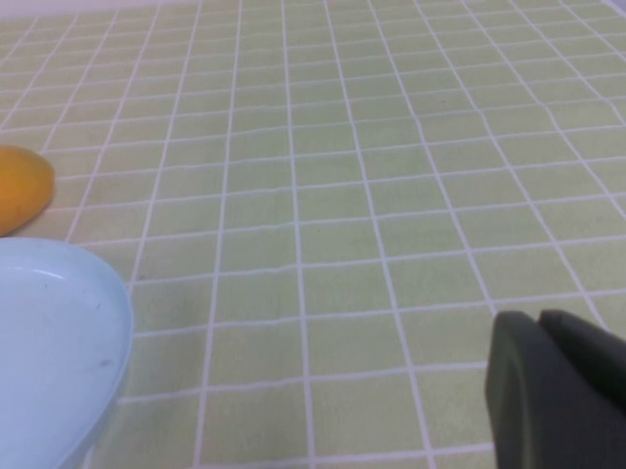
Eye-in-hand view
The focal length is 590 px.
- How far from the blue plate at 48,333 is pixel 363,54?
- Roughly 40 cm in a straight line.
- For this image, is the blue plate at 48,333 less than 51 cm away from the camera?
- yep
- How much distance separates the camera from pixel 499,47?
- Roughly 57 cm.
